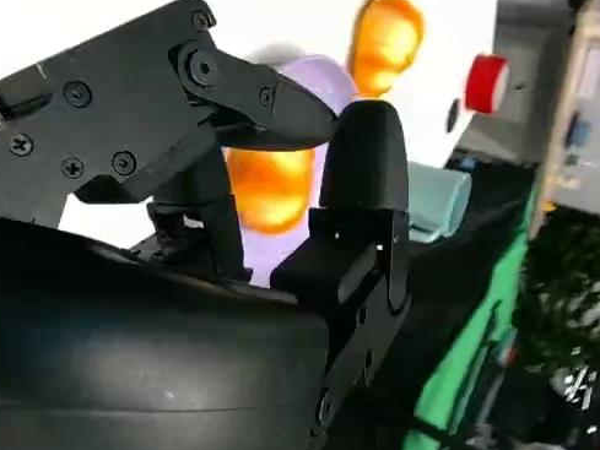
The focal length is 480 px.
Camera-to-spot at (579, 49) range?
(A) 1856 millimeters
(B) 1099 millimeters
-> A
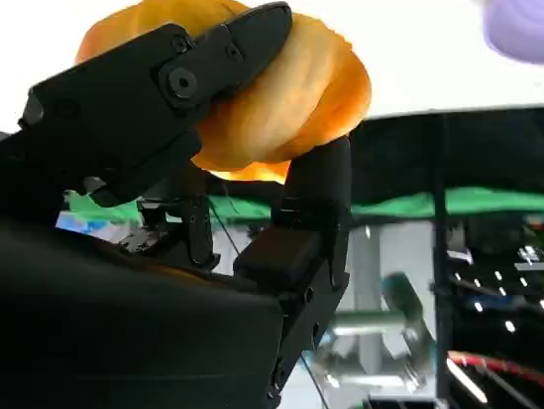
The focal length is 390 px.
Camera-to-spot at (445, 164) range?
(A) 214 millimeters
(B) 746 millimeters
(C) 324 millimeters
(D) 492 millimeters
-> B
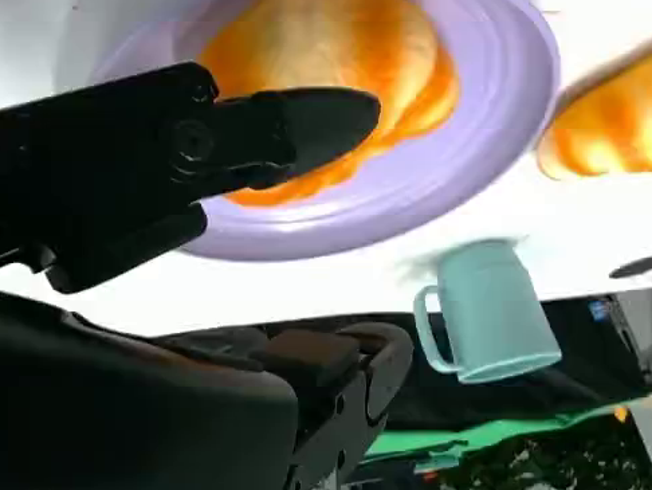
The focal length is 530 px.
Camera-to-purple plate at (483, 109) range?
(A) 24 millimeters
(B) 249 millimeters
(C) 114 millimeters
(D) 52 millimeters
-> B
